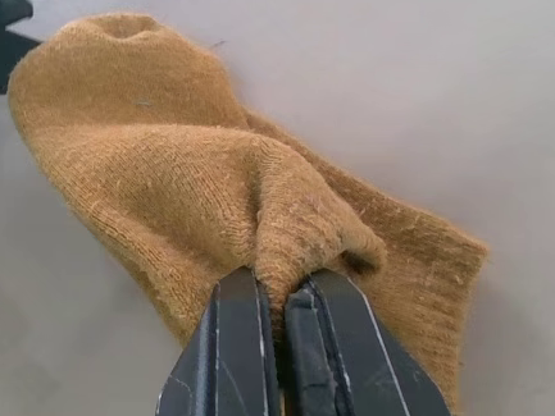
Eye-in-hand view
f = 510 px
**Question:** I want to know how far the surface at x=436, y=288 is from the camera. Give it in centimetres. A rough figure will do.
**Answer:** approx. 14cm

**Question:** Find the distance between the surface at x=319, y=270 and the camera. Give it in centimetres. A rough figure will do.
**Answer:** approx. 9cm

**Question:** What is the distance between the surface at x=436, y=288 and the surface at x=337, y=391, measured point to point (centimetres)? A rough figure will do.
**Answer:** approx. 8cm

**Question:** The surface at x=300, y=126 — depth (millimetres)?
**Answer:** approx. 191mm

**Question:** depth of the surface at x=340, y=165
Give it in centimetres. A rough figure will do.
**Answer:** approx. 18cm

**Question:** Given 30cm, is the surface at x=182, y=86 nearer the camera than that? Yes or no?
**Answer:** yes

